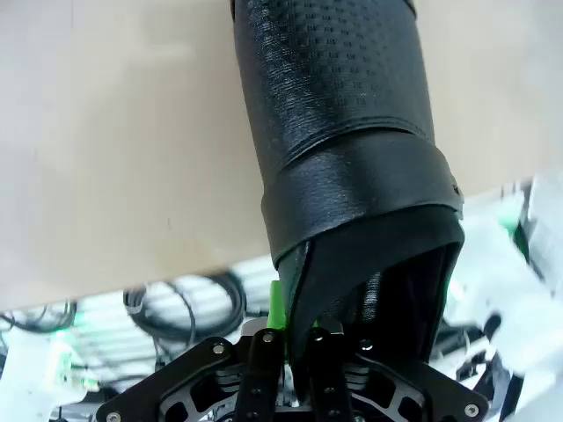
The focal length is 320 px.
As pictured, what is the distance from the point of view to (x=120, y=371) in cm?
53.8

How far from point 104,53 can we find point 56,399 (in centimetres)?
58.6

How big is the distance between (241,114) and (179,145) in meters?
0.040

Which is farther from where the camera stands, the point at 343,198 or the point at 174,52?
the point at 174,52

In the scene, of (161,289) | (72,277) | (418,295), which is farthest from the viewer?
(161,289)

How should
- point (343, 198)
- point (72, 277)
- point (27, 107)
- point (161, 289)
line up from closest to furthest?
point (343, 198)
point (27, 107)
point (72, 277)
point (161, 289)

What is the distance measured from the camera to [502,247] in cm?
38.7

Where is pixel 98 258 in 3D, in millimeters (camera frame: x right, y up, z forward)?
(-140, -34, 214)

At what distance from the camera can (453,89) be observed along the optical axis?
0.581ft

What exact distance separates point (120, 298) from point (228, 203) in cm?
33.5

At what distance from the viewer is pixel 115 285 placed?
0.232 metres

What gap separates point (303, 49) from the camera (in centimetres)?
10.0

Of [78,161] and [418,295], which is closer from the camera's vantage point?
[418,295]

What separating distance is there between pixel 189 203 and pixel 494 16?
0.245 metres

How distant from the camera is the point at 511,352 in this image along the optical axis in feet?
0.964

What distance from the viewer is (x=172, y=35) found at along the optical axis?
141mm

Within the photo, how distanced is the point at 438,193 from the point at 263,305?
1.385 ft

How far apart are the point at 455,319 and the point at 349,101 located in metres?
0.488

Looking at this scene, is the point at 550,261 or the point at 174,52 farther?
the point at 550,261

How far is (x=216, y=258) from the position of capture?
9.02 inches

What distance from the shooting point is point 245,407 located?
0.240 feet

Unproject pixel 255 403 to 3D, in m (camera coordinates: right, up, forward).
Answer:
(-0.007, -0.051, 0.075)

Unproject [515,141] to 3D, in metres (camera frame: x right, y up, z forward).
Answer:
(0.194, 0.060, 0.206)
